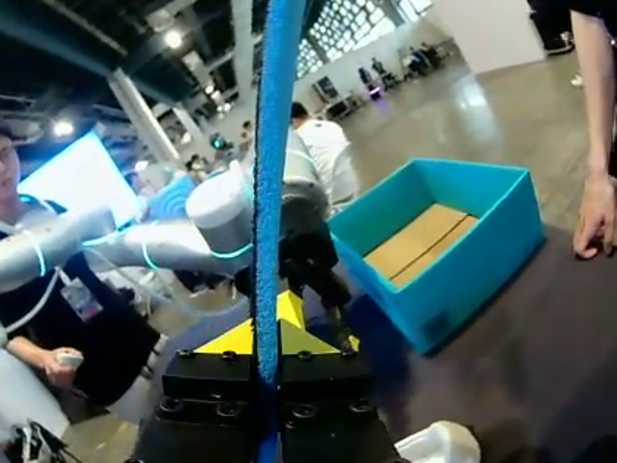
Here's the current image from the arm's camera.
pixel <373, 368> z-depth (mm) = 463
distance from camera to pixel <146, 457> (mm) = 48
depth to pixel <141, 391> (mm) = 752
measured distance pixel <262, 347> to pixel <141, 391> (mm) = 943
